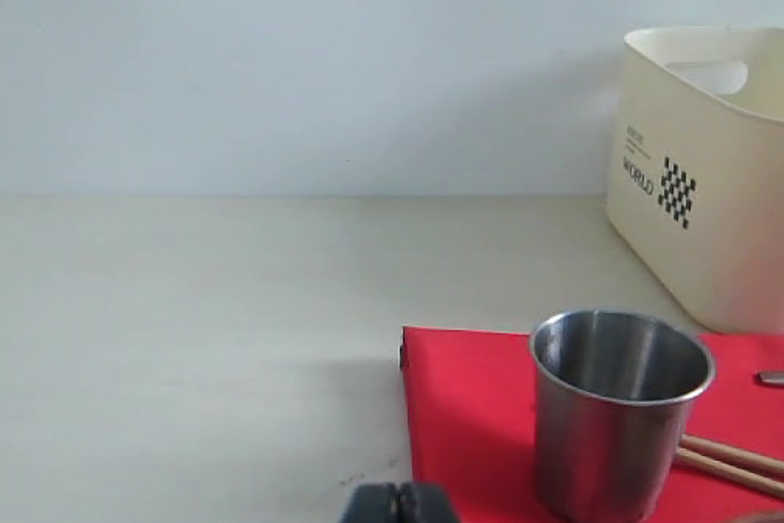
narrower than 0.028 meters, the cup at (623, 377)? No
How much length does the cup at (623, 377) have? 9.7 centimeters, roughly.
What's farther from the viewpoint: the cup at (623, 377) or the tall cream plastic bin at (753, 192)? The tall cream plastic bin is the farther one.
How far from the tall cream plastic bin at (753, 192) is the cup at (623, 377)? ~15.6 centimeters
